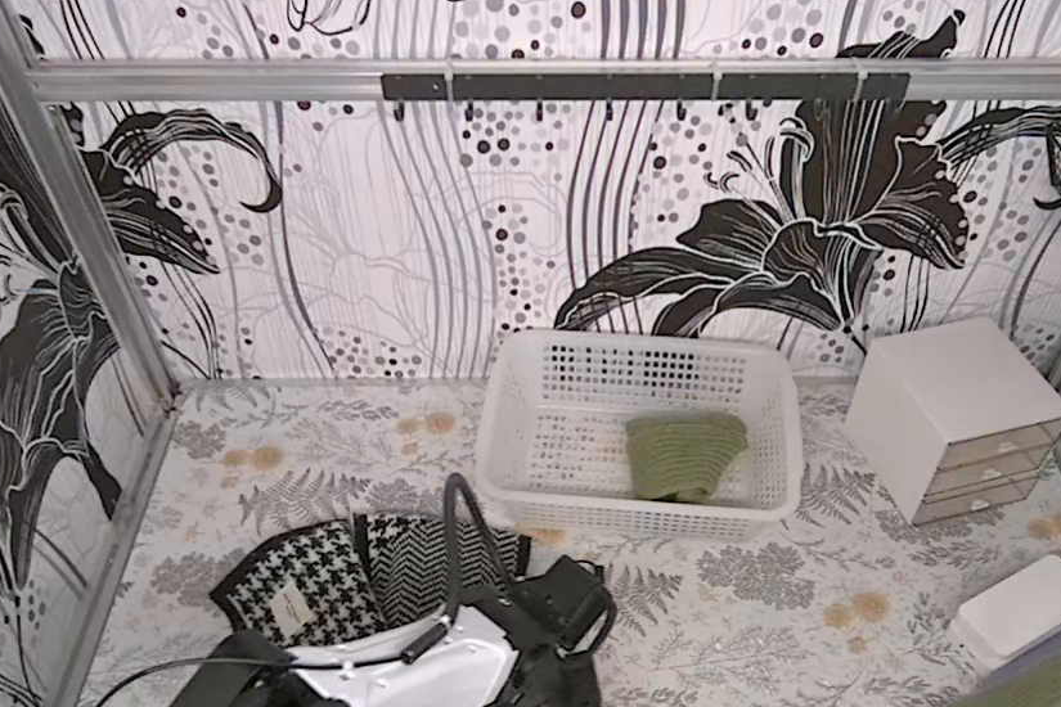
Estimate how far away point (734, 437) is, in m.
1.083
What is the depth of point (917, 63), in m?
0.944
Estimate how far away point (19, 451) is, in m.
0.955
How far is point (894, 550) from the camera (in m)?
1.072
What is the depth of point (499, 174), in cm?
104.8
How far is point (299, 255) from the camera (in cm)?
111.8
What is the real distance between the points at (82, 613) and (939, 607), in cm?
95.6
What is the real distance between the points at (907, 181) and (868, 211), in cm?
5.3
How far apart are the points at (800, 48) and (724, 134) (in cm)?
11.3
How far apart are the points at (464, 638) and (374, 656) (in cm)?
7.9
